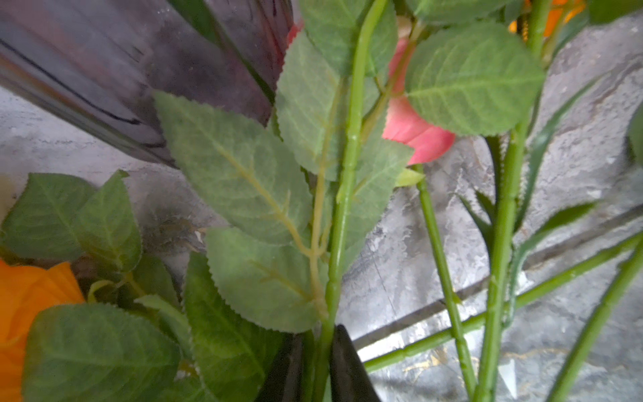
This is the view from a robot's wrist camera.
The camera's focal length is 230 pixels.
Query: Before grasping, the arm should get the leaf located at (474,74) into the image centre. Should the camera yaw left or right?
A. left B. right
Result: B
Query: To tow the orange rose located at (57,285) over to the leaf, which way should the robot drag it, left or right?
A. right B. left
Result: A
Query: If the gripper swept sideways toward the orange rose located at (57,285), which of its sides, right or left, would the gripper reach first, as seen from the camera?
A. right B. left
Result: A
